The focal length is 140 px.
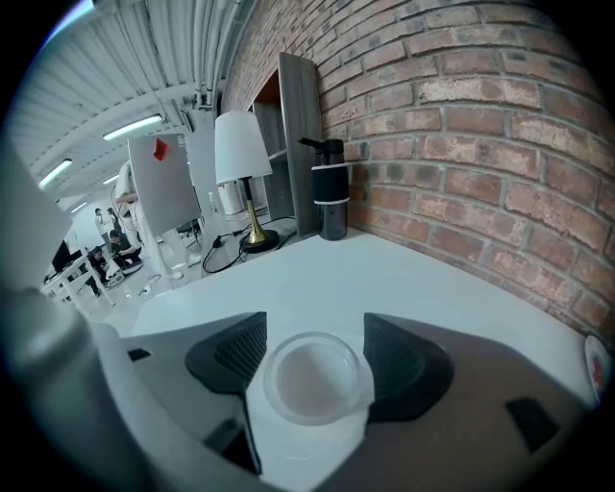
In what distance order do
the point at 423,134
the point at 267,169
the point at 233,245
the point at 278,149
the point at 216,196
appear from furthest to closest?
the point at 216,196 > the point at 278,149 > the point at 233,245 > the point at 267,169 > the point at 423,134

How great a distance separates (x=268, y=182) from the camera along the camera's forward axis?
0.61 m

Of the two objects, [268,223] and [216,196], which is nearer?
[268,223]

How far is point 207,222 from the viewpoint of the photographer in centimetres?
86.5

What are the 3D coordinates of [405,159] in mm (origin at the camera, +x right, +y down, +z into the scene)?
(205, -181, 254)

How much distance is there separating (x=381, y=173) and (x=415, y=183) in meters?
0.09

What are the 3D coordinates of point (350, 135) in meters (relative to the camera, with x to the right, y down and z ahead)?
(0.112, -0.301, 0.338)

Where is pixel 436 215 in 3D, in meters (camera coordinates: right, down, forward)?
(0.261, -0.058, 0.239)

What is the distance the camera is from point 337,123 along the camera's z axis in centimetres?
35.2

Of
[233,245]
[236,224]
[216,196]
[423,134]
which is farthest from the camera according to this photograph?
[216,196]

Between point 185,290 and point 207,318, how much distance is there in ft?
0.39

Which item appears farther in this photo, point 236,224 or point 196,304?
point 236,224

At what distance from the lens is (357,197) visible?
40.1 centimetres

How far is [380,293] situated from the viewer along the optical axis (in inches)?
8.48

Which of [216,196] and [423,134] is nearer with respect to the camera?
[423,134]

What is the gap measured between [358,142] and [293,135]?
185mm

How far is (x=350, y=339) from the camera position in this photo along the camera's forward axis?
0.16m

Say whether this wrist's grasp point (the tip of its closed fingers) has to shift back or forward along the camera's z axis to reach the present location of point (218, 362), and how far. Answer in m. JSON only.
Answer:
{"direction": "back", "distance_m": 0.063}

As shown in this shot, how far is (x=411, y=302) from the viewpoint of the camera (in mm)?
189

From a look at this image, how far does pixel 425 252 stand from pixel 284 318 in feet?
1.07

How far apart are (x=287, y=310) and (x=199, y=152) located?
1669 millimetres

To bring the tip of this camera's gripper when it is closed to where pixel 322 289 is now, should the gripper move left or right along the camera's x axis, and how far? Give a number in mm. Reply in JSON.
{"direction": "right", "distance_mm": 29}

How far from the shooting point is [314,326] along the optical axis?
7.12 inches

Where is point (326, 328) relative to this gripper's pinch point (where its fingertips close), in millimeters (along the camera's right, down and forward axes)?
(29, 59, 70)

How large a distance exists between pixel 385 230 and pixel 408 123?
25.7 centimetres

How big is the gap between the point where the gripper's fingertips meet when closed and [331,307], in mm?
114

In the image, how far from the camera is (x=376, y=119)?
0.26m
